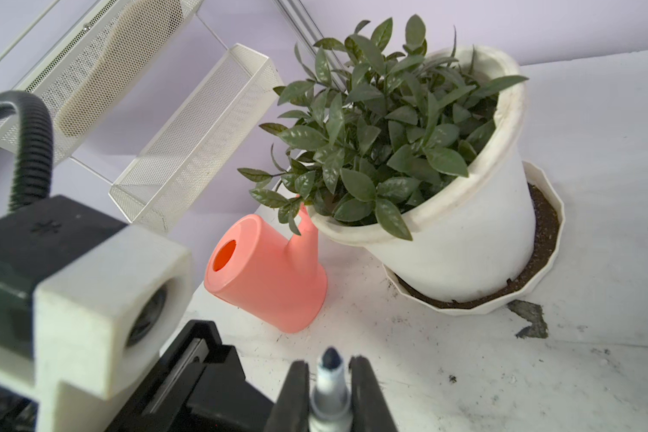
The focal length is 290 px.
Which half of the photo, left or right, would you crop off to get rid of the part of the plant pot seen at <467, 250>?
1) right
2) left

1) right

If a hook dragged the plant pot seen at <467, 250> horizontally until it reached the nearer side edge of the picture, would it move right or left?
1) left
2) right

2) right

